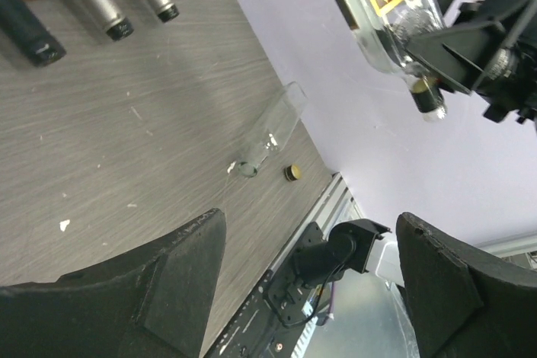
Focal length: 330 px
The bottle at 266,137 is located 38.3 cm from the end effector's fingertips.
